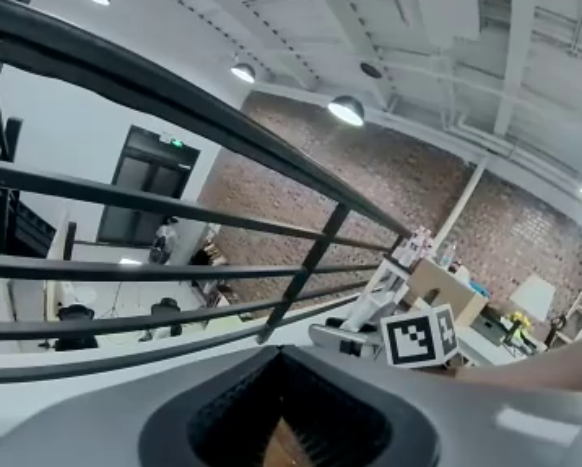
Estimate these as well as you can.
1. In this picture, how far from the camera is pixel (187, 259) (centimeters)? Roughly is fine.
604
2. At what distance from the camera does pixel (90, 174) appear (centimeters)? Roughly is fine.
420
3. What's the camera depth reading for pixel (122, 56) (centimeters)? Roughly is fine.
26
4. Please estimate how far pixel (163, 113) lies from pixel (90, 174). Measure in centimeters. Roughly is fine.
567
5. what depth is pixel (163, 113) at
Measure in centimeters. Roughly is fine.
36
